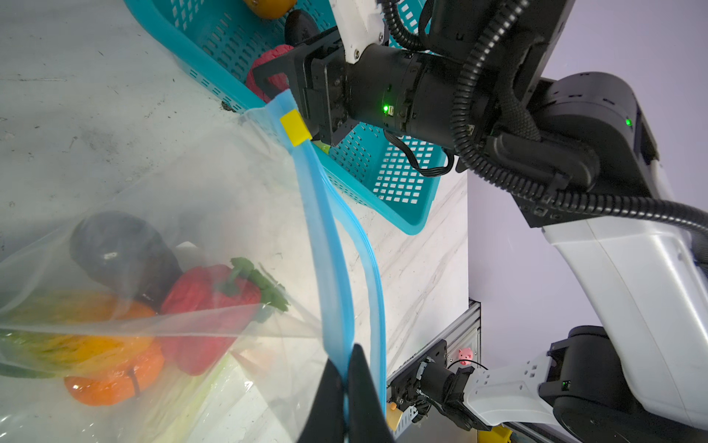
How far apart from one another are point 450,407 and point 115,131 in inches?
24.05

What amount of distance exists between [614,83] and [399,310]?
43.6 centimetres

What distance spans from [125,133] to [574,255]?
36.2 centimetres

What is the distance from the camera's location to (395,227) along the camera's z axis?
47.1cm

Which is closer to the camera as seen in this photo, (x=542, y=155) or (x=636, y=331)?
(x=542, y=155)

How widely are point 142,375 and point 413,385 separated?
0.48 metres

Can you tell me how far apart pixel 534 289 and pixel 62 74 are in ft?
2.90

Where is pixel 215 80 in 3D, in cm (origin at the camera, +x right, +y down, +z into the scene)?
(-9.1, -8.8, 17.1)

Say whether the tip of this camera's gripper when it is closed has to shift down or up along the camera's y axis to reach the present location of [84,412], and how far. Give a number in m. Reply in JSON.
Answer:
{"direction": "down", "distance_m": 0.098}

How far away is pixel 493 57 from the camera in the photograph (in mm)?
140

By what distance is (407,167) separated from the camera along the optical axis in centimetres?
38.7

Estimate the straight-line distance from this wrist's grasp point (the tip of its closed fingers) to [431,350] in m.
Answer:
0.57

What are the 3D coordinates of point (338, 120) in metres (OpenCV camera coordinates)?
(-0.008, -0.076, 0.207)

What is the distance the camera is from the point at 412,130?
18.8 centimetres

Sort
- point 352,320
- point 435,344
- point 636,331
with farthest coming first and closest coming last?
1. point 435,344
2. point 636,331
3. point 352,320

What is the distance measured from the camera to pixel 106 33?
0.21 meters

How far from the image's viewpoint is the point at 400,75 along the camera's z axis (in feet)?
0.58

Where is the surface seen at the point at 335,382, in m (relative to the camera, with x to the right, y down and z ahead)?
(-0.004, 0.046, 0.074)

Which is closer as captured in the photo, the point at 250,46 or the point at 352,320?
the point at 352,320

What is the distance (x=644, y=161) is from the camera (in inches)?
4.94

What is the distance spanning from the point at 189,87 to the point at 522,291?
2.675ft

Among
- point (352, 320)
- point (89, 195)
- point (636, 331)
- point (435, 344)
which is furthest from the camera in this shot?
point (435, 344)

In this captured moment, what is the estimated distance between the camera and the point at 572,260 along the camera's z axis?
0.17 meters

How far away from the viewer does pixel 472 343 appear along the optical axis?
73.0 cm

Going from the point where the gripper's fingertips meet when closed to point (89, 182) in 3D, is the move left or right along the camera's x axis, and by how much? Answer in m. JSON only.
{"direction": "left", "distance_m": 0.213}

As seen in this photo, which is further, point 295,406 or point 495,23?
point 295,406

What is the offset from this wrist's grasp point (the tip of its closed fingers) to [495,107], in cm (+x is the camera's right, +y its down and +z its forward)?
(8.7, -11.1, 5.1)
